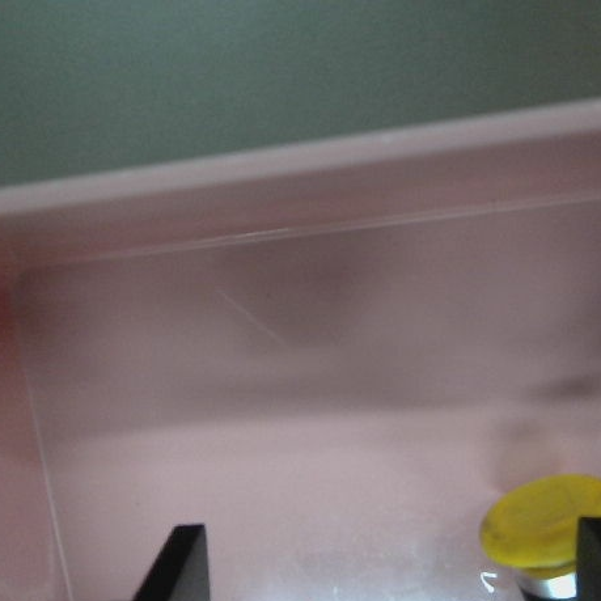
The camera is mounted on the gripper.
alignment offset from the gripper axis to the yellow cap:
right: 0.036 m, up: 0.002 m
